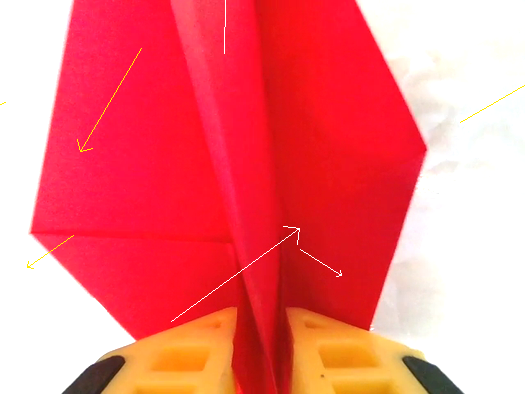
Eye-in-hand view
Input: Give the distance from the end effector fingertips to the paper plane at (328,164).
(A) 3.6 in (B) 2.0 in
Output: B
